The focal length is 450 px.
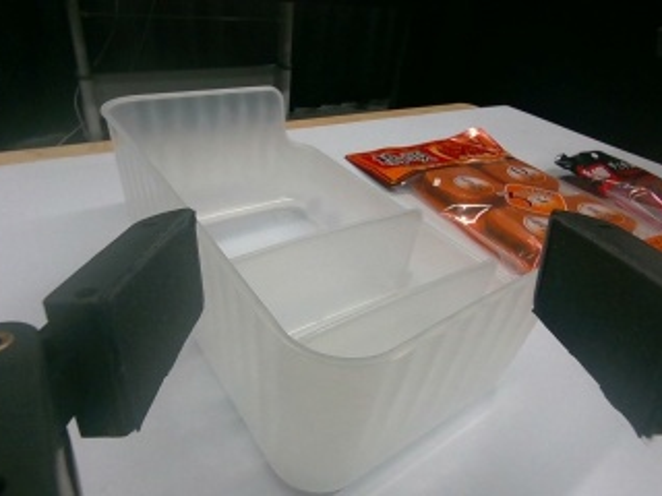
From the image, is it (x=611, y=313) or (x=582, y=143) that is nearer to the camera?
(x=611, y=313)

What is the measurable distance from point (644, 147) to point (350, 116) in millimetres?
623

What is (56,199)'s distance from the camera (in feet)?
1.111

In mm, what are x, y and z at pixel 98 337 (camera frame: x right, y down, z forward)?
(-35, 14, 68)

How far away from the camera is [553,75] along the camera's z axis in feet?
3.443

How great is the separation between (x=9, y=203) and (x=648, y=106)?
101.1cm

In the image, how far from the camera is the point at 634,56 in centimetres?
85.8

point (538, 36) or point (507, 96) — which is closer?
point (538, 36)

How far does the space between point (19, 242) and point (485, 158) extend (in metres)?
0.418

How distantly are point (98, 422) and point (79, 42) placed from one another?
5.566 ft

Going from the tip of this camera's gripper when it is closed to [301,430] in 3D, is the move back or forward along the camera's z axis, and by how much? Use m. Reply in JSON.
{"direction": "forward", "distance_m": 0.038}

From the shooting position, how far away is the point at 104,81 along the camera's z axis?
1561 mm

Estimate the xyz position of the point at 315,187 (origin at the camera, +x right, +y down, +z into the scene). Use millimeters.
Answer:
(-11, -46, 336)

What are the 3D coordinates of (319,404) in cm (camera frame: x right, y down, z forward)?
(-0.3, 4.6, 13.2)

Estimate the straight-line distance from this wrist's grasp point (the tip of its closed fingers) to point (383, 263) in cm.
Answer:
15.2

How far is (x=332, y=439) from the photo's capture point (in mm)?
145

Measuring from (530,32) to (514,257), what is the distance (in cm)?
103.0

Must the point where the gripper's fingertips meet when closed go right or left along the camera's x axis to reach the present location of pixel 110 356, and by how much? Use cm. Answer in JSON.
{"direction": "left", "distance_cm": 4.1}

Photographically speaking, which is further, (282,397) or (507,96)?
(507,96)

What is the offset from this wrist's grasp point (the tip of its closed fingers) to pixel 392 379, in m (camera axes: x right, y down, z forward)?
(0.011, 0.043, 0.022)

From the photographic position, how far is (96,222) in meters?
0.319

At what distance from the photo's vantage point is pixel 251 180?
1.111 ft

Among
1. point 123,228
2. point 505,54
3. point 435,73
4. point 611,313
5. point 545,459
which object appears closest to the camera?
point 611,313

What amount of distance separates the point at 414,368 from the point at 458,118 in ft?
1.847

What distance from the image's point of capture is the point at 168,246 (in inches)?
3.45

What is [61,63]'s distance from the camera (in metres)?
1.838

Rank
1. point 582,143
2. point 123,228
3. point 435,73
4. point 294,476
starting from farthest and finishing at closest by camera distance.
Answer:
point 435,73 > point 582,143 > point 123,228 > point 294,476
